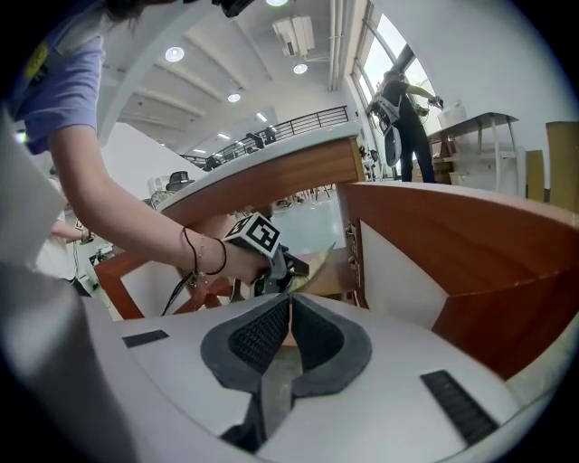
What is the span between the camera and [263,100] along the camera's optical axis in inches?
196.66

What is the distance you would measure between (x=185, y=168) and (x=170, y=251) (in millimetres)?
5300

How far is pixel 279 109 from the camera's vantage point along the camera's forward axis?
17.213 ft

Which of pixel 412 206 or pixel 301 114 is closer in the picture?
pixel 412 206

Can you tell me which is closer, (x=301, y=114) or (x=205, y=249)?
(x=205, y=249)

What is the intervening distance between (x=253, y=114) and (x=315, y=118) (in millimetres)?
2951

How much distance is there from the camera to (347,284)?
0.328m

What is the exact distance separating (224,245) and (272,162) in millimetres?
169

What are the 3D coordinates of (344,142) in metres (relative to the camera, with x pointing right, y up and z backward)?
(0.089, 0.141, -0.200)

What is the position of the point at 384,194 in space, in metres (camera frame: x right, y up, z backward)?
(0.074, 0.025, -0.095)

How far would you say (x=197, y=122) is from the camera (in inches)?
203.29

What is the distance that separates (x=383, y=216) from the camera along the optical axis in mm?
108

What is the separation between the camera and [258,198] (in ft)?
0.871

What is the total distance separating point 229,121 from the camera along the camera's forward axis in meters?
5.477

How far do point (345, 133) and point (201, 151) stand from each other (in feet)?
29.237

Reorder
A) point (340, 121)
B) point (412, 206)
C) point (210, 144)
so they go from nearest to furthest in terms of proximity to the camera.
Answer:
1. point (412, 206)
2. point (340, 121)
3. point (210, 144)

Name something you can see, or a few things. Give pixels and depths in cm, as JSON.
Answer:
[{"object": "packet", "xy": [319, 263], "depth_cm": 45.6}]

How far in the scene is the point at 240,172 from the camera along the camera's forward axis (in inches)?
10.00
